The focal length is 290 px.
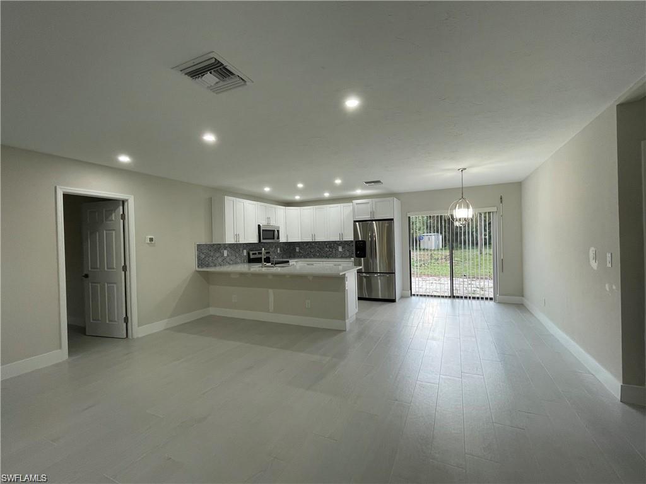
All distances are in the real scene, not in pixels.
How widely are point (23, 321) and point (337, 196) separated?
6.06m

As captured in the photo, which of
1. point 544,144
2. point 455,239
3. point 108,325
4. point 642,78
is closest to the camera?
point 642,78

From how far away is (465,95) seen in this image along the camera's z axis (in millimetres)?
2312

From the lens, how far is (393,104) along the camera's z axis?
2.44 m

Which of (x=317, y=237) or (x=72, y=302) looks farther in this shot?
(x=317, y=237)

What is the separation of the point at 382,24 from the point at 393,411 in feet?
8.81

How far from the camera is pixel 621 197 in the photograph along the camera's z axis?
249 cm

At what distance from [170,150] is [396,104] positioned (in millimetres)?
2717

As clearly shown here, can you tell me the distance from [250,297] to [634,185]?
524 cm

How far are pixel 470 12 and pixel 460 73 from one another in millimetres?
589

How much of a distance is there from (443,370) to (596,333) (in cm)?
156

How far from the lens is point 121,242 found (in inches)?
177

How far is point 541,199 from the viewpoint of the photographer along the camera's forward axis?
15.2 feet

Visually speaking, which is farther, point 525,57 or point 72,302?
point 72,302

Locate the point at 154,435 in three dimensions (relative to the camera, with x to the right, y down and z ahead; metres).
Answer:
(-1.24, 1.43, 2.15)

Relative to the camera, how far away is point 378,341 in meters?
4.07

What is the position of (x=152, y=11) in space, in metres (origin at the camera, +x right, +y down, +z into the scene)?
(-0.82, -1.11, 1.40)

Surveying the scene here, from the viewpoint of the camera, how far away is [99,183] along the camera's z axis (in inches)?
162

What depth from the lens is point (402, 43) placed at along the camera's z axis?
1683 millimetres

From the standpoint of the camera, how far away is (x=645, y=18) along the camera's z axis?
150cm

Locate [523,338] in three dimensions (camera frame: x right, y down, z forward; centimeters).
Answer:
(279, 134, 404)

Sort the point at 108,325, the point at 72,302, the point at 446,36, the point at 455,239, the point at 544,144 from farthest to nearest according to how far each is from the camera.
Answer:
the point at 455,239 > the point at 72,302 > the point at 108,325 > the point at 544,144 > the point at 446,36

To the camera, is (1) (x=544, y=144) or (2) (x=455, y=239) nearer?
(1) (x=544, y=144)
